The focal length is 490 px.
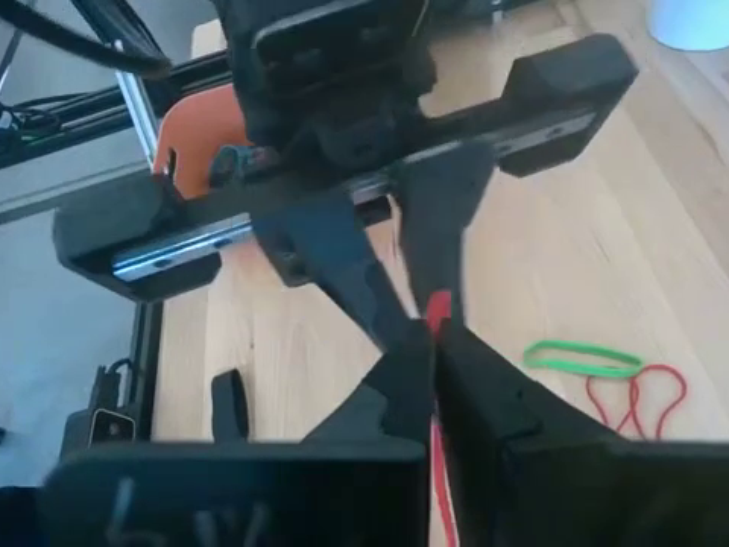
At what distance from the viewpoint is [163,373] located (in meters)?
0.444

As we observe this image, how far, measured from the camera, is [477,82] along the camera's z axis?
0.530 m

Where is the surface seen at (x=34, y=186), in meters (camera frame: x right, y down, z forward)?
(-1.376, -0.365, 2.075)

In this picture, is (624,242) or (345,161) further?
(624,242)

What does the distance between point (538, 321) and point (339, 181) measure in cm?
26.9

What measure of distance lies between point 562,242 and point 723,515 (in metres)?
0.400

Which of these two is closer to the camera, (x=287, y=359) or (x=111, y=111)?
(x=287, y=359)

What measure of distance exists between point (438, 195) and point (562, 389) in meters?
0.248

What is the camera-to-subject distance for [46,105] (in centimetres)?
69.5

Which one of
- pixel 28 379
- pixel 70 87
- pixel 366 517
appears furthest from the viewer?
pixel 70 87

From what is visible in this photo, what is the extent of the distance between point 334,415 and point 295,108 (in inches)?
4.64

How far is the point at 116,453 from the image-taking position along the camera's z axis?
0.035 m

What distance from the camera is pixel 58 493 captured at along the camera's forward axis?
35 mm

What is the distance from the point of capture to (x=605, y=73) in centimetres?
15.1

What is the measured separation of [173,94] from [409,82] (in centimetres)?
55.8

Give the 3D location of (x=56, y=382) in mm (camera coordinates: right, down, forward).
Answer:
(-943, 333, 1528)

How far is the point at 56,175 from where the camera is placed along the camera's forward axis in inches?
81.78

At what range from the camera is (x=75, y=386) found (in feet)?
4.926

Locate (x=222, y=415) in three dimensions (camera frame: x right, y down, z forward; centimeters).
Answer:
(-11.0, 11.1, 38.8)

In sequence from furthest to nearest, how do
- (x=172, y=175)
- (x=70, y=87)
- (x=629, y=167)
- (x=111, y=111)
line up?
(x=70, y=87)
(x=111, y=111)
(x=172, y=175)
(x=629, y=167)

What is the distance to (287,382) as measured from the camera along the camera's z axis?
0.407 m

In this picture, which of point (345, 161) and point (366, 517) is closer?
point (366, 517)

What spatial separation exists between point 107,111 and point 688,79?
680mm
